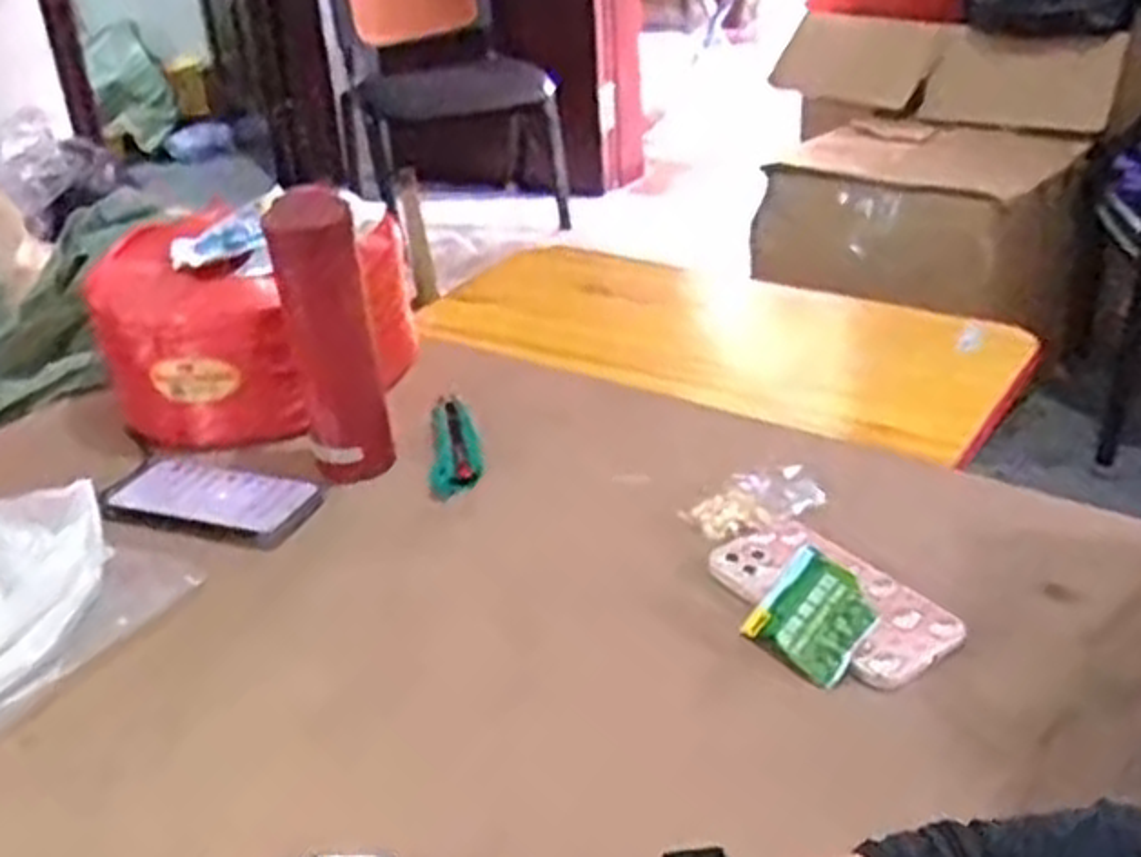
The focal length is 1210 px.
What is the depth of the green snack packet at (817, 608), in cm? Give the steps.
Edge pixels: (849, 570), (785, 663)
Physical size across the view: about 7.0 cm
Size in the image = sqrt((849 - 785)^2 + (663 - 570)^2) = 113 px
Depth = focal length * physical size / size in the image = 1210 * 7.0 / 113 = 75.0 cm
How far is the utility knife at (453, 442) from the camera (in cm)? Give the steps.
Edge pixels: (450, 395), (446, 500)
Physical size across the view: about 8.5 cm
Size in the image = sqrt((450 - 446)^2 + (500 - 395)^2) = 105 px
Depth = focal length * physical size / size in the image = 1210 * 8.5 / 105 = 98.0 cm
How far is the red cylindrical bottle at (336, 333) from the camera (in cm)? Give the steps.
Edge pixels: (300, 187), (365, 480)
Physical size across the view: about 23.0 cm
Size in the image = sqrt((365 - 300)^2 + (480 - 187)^2) = 300 px
Depth = focal length * physical size / size in the image = 1210 * 23.0 / 300 = 92.8 cm
